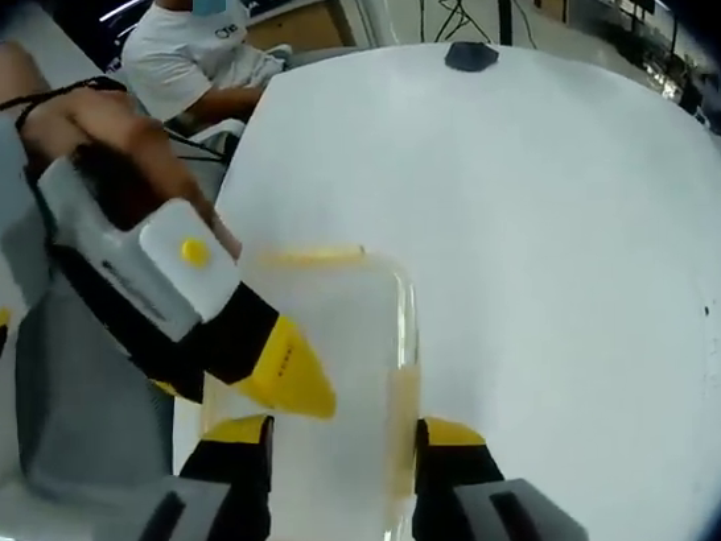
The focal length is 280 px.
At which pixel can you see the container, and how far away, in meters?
[362, 416], 0.175 meters

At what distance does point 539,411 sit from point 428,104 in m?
0.330

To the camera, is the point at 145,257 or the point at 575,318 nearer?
the point at 145,257

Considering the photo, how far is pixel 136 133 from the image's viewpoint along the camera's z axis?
2.47 inches

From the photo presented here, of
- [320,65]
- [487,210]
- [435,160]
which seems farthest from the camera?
[320,65]

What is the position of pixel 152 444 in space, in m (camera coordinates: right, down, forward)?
(-0.216, 0.182, 0.187)

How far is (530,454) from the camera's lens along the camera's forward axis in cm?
13.5

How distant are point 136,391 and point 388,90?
0.471 metres

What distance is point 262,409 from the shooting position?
0.191 metres

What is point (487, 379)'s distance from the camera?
166 millimetres

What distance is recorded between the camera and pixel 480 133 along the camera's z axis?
25.1cm

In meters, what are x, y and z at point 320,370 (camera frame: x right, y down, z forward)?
(-0.016, 0.039, 0.104)

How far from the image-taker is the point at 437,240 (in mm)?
215

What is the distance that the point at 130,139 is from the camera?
6.1 centimetres

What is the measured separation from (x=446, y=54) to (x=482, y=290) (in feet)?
1.202

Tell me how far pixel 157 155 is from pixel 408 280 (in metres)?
0.178

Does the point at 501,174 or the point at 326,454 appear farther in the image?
the point at 501,174

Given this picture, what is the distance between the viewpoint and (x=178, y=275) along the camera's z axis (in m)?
0.059
